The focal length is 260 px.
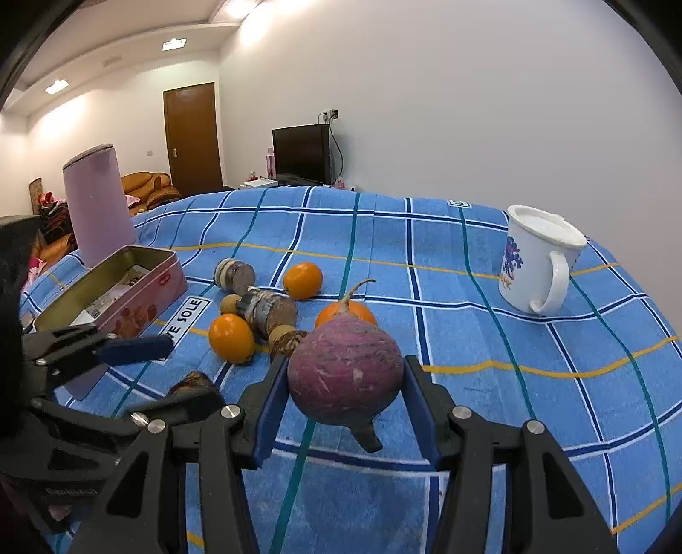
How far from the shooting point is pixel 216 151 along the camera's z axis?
3504 millimetres

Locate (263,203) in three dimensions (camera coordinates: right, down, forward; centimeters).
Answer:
(-12.7, -14.2, 38.4)

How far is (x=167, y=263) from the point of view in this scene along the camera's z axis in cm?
23.8

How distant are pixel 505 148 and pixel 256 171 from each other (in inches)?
106.67

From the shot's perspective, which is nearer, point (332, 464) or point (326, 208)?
point (332, 464)

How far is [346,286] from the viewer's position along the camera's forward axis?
0.902ft

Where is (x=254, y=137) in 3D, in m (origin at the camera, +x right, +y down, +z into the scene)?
(-1.033, -1.810, 2.512)

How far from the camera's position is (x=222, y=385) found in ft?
0.559

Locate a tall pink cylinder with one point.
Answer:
(98,205)

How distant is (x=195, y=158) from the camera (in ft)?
10.906

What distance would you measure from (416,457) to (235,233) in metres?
0.358

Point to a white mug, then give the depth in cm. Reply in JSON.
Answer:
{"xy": [537, 264], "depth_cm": 20.3}

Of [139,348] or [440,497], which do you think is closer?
[440,497]

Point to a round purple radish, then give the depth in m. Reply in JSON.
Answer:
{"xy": [345, 375], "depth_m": 0.090}

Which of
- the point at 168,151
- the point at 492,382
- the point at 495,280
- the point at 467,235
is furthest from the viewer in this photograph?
the point at 168,151

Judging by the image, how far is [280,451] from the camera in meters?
0.132

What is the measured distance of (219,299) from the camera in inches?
10.17

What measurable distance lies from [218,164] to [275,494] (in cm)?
468.8

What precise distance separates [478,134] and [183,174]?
13.671ft

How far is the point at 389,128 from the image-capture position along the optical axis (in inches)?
50.57
